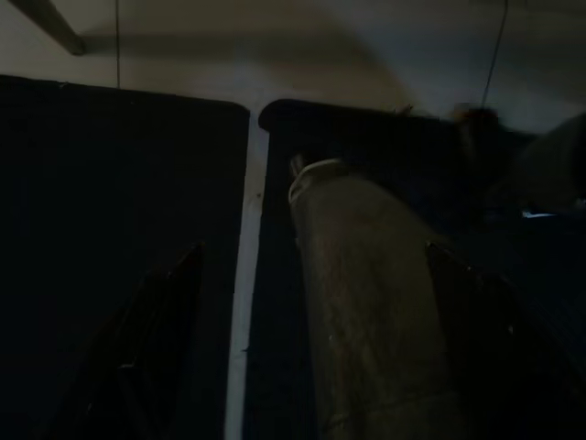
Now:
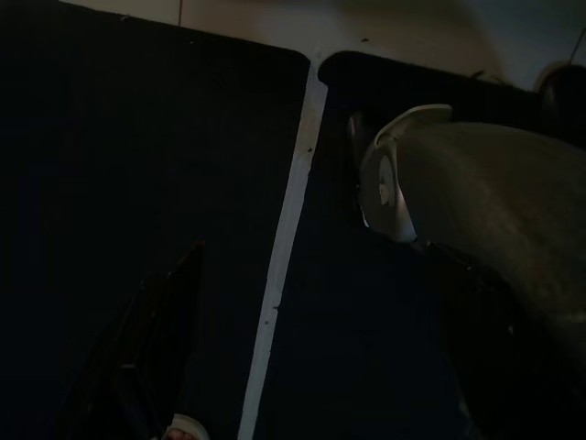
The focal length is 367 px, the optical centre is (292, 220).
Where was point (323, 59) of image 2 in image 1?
[262, 108]
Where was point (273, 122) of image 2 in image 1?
[220, 170]
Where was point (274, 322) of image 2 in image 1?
[243, 364]
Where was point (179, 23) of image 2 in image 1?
[118, 86]
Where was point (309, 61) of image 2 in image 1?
[248, 111]
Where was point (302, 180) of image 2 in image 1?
[254, 222]
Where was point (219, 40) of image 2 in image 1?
[159, 99]
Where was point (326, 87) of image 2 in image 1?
[267, 133]
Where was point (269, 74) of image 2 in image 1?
[211, 126]
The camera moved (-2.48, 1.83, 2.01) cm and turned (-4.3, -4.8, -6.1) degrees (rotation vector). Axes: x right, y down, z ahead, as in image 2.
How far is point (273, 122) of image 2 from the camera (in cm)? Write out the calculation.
Same point in image 1: (220, 170)
Lens distortion: small
Corrected for the turn = (220, 170) rotated by (4.3, 4.8, 6.1) degrees = (258, 137)
Shift in x = 258 - 273 = -15 px
Pixels from centre = 258 - 292 = -34 px
Depth = (focal length × move right - pixels from centre × move ahead) / shift = (367 × (-2.48) - (-34) × 2.01) / (-15) = (-910.16 - (-68.34)) / (-15) = -841.82 / (-15) = 56.1 cm
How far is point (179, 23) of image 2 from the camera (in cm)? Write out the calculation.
Same point in image 1: (118, 86)
Lens distortion: small
Corrected for the turn = (118, 86) rotated by (4.3, 4.8, 6.1) degrees = (166, 43)
Shift in y = 43 - 23 = 20 px
Pixels from centre = 43 - 220 = -177 px
Depth = (focal length × move down - pixels from centre × move ahead) / shift = (367 × 1.83 - (-177) × 2.01) / 20 = (671.61 - (-355.77)) / 20 = 1027.38 / 20 = 51.4 cm
